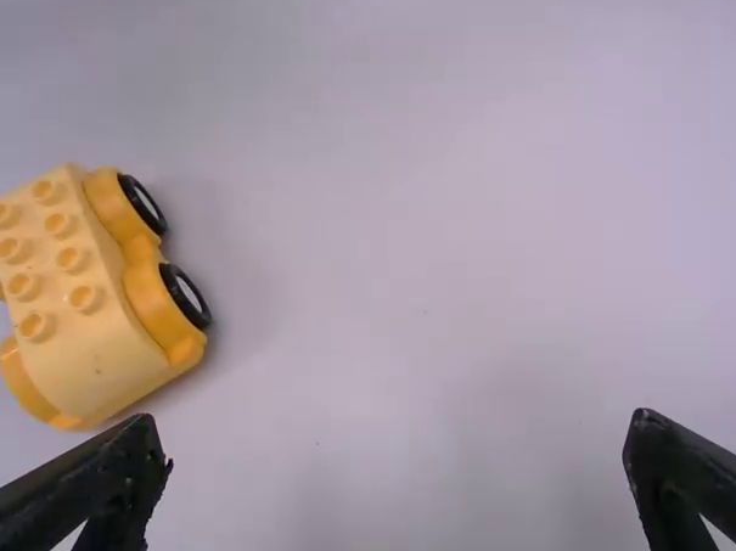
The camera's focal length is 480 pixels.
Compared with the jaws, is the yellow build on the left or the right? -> left
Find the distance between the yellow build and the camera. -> 144 mm
